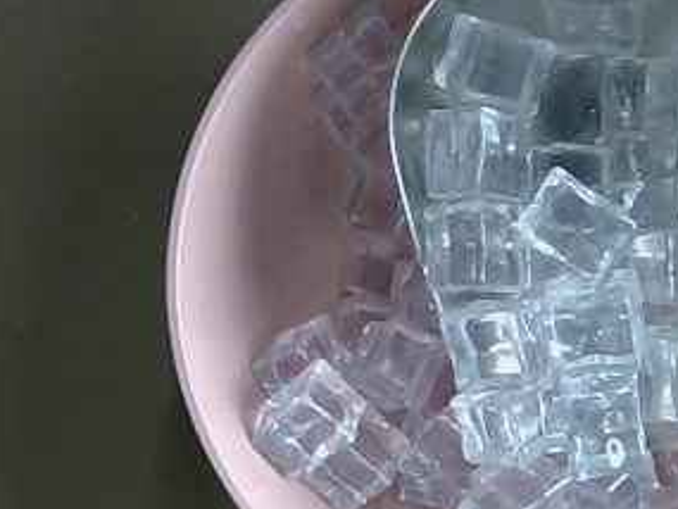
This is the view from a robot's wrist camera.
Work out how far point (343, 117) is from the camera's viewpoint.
About 0.325 metres

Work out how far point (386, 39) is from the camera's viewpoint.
About 0.314 metres

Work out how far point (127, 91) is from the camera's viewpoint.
About 0.385 metres

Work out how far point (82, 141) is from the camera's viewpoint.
About 0.386 metres

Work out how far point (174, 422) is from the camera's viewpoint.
About 0.383 metres

